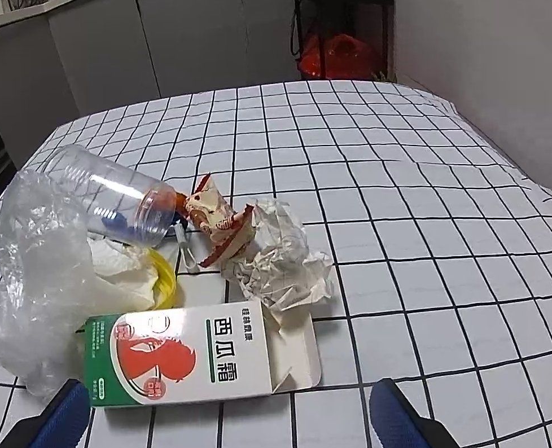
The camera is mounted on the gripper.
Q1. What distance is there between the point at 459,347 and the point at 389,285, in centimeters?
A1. 6.6 cm.

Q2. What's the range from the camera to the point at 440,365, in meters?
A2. 0.180 m.

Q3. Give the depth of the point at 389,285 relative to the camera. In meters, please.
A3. 0.230 m.

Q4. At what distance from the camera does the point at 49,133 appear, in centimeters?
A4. 99.2 cm.

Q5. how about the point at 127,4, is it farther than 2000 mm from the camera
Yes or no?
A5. No.

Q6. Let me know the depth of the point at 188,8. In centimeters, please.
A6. 102.8 cm.

